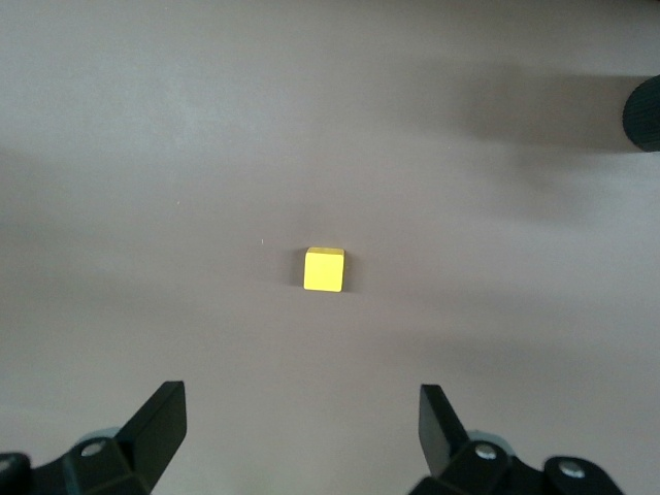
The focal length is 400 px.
From the lens, the spot at pixel 423,167 is about 54 centimetres away.
The spot at pixel 324,341 and the spot at pixel 300,343 are 4 centimetres apart.
From the viewpoint of this photo, the spot at pixel 258,459 is 63 centimetres away.
Looking through the camera, the spot at pixel 310,470 is about 63 centimetres away.
